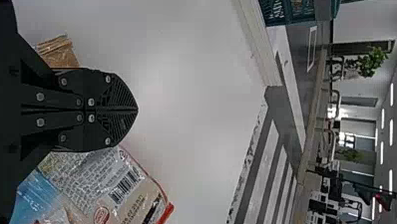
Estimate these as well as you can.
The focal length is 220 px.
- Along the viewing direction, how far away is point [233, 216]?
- 2.42 meters
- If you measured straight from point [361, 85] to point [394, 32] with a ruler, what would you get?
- 2.54 meters
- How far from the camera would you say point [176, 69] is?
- 0.29 meters
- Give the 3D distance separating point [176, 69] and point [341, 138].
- 13.66 meters
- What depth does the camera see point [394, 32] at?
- 7.76 meters
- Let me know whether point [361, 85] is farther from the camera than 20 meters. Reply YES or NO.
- NO
